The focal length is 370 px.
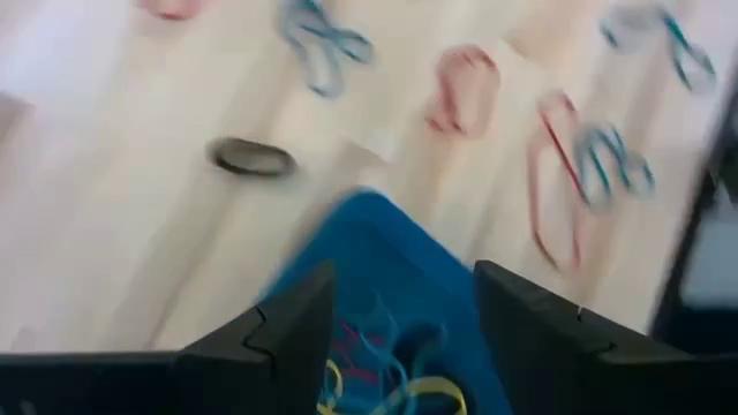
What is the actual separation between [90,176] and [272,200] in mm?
123

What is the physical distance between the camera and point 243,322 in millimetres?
67

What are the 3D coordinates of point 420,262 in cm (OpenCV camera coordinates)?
(3.7, 4.0, 28.9)

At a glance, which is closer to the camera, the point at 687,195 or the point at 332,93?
the point at 332,93

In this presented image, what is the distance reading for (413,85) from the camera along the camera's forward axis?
0.30m

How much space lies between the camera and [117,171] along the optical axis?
10.10 inches

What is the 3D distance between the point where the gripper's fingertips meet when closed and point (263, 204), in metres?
0.19

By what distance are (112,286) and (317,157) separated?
0.17 meters

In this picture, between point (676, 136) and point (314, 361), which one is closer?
point (314, 361)

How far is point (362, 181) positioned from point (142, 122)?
6.39 inches

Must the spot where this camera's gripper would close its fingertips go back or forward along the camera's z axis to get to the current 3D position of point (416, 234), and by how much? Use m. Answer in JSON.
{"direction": "forward", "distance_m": 0.132}

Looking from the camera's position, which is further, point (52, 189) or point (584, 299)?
point (584, 299)

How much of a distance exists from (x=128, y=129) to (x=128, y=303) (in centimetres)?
12.1

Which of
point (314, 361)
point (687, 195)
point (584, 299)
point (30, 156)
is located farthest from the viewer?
point (687, 195)

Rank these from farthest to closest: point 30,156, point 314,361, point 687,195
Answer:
1. point 687,195
2. point 30,156
3. point 314,361

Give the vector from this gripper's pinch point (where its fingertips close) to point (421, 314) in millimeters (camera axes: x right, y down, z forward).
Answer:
(28, 61, 181)

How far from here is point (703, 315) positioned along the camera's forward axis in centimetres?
34.1

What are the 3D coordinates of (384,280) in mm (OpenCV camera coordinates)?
(9, 53, 287)

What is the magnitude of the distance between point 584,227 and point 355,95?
22.7 centimetres

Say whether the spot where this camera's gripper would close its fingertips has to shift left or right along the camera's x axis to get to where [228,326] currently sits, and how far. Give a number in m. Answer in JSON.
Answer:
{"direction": "left", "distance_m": 0.036}

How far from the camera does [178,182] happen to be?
0.866ft

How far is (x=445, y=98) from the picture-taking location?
0.31 m

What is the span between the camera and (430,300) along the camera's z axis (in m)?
0.29

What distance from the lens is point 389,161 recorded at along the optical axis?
11.59 inches

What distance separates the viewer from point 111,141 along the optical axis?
0.26 meters

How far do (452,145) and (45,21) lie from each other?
0.30 m

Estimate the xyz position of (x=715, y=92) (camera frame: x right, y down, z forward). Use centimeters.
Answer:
(33.4, -11.5, 36.0)
